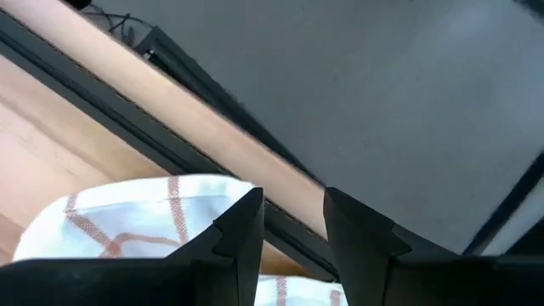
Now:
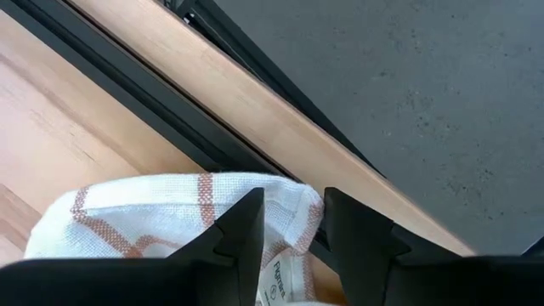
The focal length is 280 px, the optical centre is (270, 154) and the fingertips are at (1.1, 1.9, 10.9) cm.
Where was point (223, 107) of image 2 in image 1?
[186, 129]
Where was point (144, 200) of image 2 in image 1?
[127, 199]
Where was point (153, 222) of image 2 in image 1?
[131, 218]
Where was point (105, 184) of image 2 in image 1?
[94, 189]
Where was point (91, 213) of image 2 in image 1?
[81, 212]
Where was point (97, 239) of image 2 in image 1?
[84, 235]
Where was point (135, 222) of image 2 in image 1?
[116, 219]
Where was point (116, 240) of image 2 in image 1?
[99, 236]
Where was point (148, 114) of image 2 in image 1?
[127, 135]
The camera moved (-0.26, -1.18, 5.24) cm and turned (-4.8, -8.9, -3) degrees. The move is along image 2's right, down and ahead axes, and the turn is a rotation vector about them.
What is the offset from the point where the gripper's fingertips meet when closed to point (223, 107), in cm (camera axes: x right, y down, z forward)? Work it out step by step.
Match in image 1: (186, 129)
Lens distortion: small, but the point shifts too little to triangulate reliably
Estimated depth ≈ 13.7 cm
Right of the camera = (x − centre x) × depth / focal length = (223 − 270) × 13.7 / 280 = -2.3 cm
Down from the camera = (y − centre y) × depth / focal length = (107 − 154) × 13.7 / 280 = -2.3 cm
Offset = (right, down, depth) − fingertips = (-2.3, -2.3, 13.7) − (1.1, 1.9, 10.9) = (-3.4, -4.2, 2.8) cm
Would closing now pinch that exact spot? no
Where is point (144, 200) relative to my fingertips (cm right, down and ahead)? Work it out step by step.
Match in image 1: (127, 199)
Lens distortion: small
Corrected for the turn = (127, 199) rotated by (4.8, 8.9, 3) degrees = (178, 167)
Disparity in x = 178 − 144 = 34 px
Pixels from centre = 178 − 270 = -92 px
Depth = (focal length × move right − pixels from centre × move ahead) / disparity = (280 × (-0.26) − (-92) × 5.24) / 34 = (-72.8 − (-482.08)) / 34 = 409.28 / 34 = 12.0 cm
Right of the camera = (x − centre x) × depth / focal length = (144 − 270) × 12.0 / 280 = -5.4 cm
Down from the camera = (y − centre y) × depth / focal length = (200 − 154) × 12.0 / 280 = 2.0 cm
Offset = (right, down, depth) − fingertips = (-5.4, 2.0, 12.0) − (1.1, 1.9, 10.9) = (-6.5, 0.1, 1.1) cm
Would closing now pinch that exact spot? no
